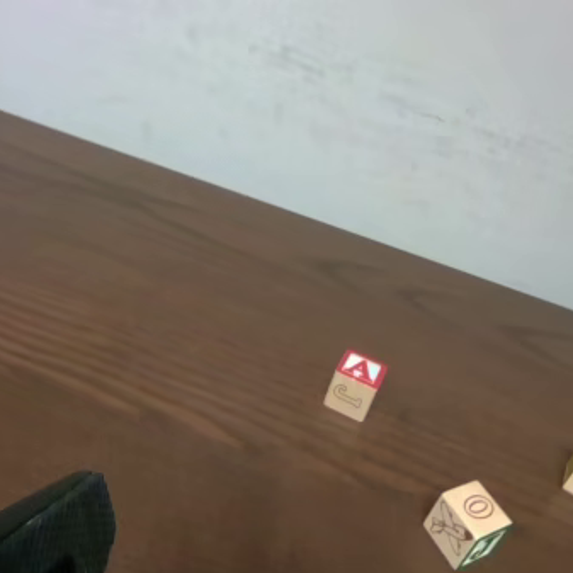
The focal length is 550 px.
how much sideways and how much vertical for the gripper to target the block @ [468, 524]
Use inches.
2.2 right and 6.1 down
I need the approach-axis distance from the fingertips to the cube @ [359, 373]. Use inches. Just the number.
9.3
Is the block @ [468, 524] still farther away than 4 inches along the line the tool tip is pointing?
Yes.
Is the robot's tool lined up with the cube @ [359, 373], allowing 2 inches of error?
No.
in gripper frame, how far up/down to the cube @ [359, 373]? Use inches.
5.0 down
